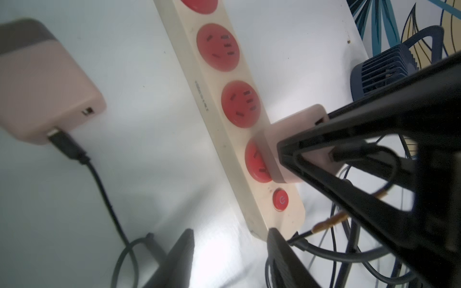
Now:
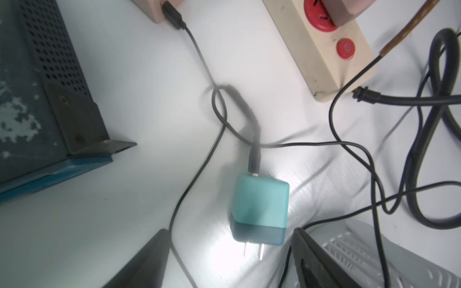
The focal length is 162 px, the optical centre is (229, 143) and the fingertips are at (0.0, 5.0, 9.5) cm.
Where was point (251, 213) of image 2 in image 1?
out of view
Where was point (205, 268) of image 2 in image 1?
out of view
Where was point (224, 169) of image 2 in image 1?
out of view
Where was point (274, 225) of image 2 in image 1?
out of view
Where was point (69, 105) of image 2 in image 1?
out of view
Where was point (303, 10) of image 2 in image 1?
[244, 161]
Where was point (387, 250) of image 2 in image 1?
out of view
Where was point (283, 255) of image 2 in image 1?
out of view
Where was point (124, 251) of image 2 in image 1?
out of view
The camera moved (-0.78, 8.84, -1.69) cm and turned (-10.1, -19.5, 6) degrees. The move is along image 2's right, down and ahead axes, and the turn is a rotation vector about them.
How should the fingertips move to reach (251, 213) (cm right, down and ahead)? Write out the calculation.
Same point in image 1: out of view, so can't triangulate
Depth ≈ 12.1 cm
Right of the camera ≈ 1.6 cm
Down from the camera ≈ 4.9 cm
From the fingertips = (right, down, depth) - fingertips = (1.6, 4.9, 12.1) - (0.0, 5.0, 9.5) = (1.6, -0.1, 2.6) cm
If I closed now, would that point be between the fingertips? no
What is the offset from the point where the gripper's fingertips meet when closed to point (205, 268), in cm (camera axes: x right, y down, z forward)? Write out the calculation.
Same point in image 1: out of view, so can't triangulate
Depth ≈ 14.0 cm
Right of the camera ≈ -2.1 cm
Down from the camera ≈ 10.2 cm
From the fingertips = (right, down, depth) - fingertips = (-2.1, 10.2, 14.0) - (0.0, 5.0, 9.5) = (-2.1, 5.2, 4.5) cm
If I closed now, would that point be between the fingertips? no
